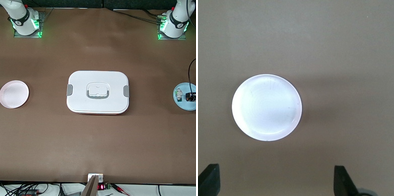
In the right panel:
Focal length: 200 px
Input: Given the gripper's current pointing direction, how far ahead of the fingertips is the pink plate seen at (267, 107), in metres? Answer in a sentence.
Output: Moving straight along its axis, the tool tip reaches the level of the pink plate seen at (267, 107) after 0.370 m.
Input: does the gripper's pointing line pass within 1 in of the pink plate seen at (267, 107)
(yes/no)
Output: No
